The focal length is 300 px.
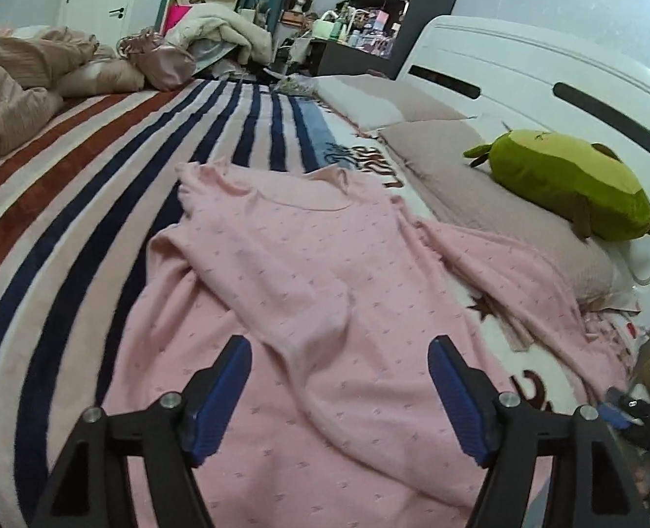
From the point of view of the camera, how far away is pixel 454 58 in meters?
0.955

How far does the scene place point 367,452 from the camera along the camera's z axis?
0.171m

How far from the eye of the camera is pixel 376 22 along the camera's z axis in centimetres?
157.3

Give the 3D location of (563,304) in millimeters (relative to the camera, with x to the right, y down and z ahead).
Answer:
(314, 55, 302)

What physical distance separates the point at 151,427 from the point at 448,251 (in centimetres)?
37.0

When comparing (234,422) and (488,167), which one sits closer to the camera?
(234,422)

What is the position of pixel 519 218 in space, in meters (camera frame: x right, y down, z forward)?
(0.304, -0.071, 0.395)

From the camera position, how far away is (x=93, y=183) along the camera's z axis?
32.0 centimetres

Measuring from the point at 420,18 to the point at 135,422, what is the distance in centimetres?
176.9

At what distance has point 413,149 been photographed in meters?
0.628

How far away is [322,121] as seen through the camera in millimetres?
820

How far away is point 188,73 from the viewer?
81.6 centimetres

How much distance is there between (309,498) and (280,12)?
3.131 meters

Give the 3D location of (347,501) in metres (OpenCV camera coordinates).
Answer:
(0.011, 0.146, 0.141)

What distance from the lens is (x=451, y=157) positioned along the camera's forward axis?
566mm

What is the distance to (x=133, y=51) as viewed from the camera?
617 millimetres

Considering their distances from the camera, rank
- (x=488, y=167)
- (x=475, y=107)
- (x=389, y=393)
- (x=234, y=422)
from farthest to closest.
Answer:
1. (x=475, y=107)
2. (x=488, y=167)
3. (x=389, y=393)
4. (x=234, y=422)

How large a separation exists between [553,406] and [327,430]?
0.252 metres

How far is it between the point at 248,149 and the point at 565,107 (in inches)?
33.33

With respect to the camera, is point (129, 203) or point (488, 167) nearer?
point (129, 203)

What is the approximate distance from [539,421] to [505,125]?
973mm

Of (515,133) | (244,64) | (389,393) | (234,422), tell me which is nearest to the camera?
(234,422)

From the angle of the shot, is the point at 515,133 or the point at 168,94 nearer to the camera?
the point at 515,133
